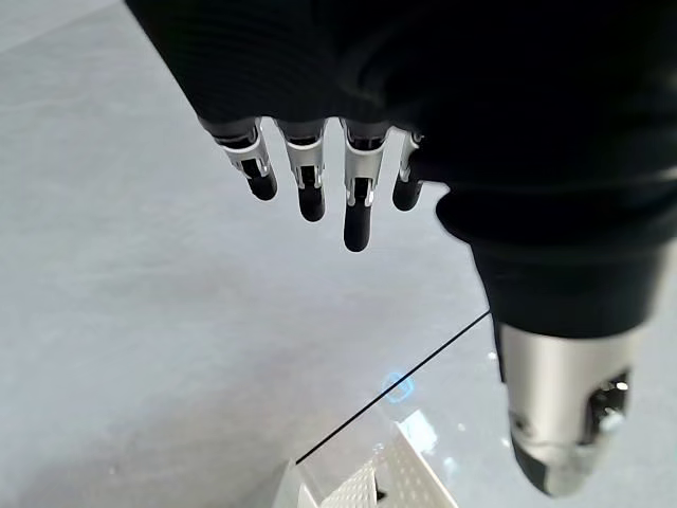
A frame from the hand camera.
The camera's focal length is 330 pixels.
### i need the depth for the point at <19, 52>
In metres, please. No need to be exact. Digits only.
0.65

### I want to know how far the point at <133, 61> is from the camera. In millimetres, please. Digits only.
674

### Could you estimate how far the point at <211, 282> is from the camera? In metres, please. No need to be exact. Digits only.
0.56

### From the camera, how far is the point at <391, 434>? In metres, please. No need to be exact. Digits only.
0.52

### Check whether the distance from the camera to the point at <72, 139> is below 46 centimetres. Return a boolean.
false

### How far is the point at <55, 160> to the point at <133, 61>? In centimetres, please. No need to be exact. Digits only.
26

